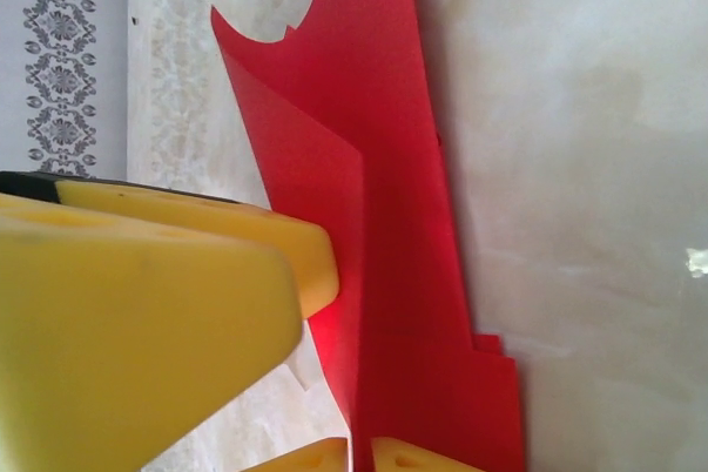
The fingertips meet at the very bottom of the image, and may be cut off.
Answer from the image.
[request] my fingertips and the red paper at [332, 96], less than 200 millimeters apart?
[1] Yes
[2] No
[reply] 1
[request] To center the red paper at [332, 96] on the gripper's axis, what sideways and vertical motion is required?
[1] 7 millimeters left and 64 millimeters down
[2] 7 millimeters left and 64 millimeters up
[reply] 2
